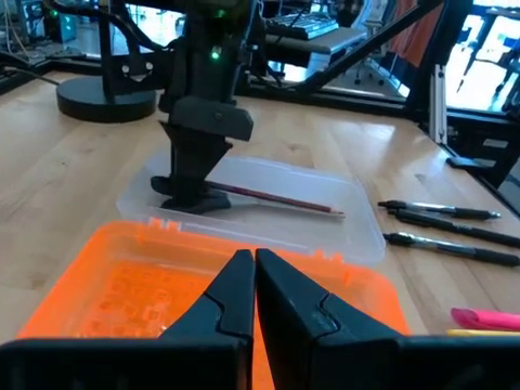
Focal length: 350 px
How far in front of the end effector tip, along its axis, is the pink pen?
Options: 0.242 meters | 0.113 meters
0.113 meters
Does the pink pen appear on the right-hand side relative to the gripper?
Options: Yes | No
Yes
